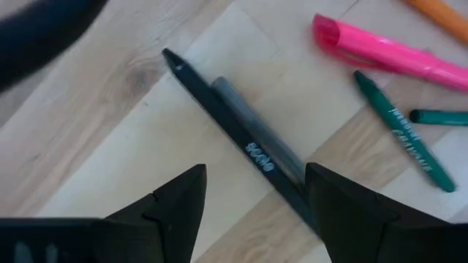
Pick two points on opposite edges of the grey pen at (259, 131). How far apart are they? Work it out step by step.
True size ~ 1.0 cm
Edges: (253, 137), (267, 125)
Size in pixels = sqrt((267 - 253)**2 + (137 - 125)**2) = 18 px
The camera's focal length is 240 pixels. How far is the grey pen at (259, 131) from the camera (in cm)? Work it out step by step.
Depth = focal length * true size / size in pixels = 240 * 1.0 / 18 = 13.3 cm
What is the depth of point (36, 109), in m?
0.127
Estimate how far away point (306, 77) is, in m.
0.125
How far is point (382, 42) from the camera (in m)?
0.114
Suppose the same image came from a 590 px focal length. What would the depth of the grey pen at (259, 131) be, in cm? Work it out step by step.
Depth = focal length * true size / size in pixels = 590 * 1.0 / 18 = 32.8 cm
